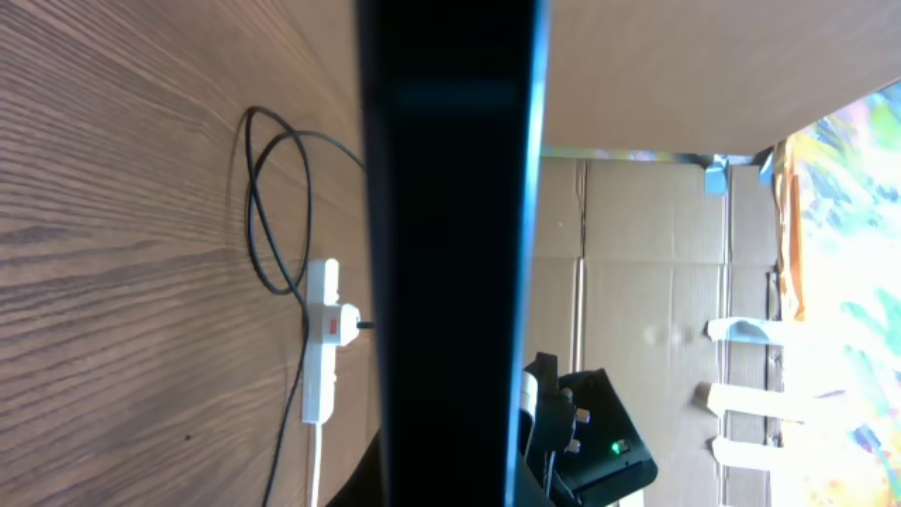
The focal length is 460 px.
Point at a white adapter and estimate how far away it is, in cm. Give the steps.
Pixel: (332, 317)
Endpoints: (328, 417), (335, 259)
Size in pixels = √((335 - 328)² + (417 - 259)²) = 158 px
Physical size ≈ 20.4 cm
Distance from the camera = focal length · physical size / size in pixels = 460 · 20.4 / 158 = 59.4 cm
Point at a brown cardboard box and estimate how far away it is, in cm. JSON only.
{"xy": [677, 251], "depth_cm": 95.1}
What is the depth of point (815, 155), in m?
0.945
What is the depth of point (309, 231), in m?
0.566
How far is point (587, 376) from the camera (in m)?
0.274
